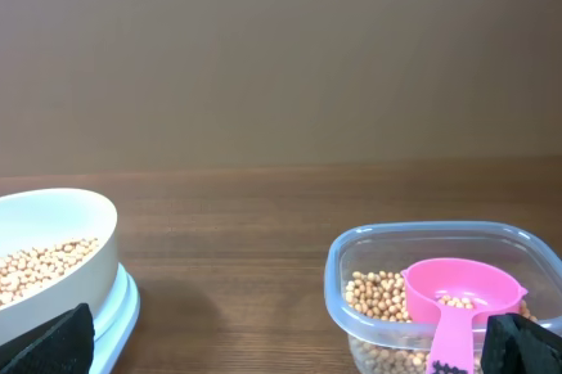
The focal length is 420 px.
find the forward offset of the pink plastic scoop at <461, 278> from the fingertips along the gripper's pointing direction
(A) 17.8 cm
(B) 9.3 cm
(A) 17.8 cm
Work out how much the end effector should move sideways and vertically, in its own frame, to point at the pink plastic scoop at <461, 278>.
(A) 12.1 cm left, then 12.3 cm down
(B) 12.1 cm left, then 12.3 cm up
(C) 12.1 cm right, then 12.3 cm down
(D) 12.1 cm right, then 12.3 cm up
(C) 12.1 cm right, then 12.3 cm down
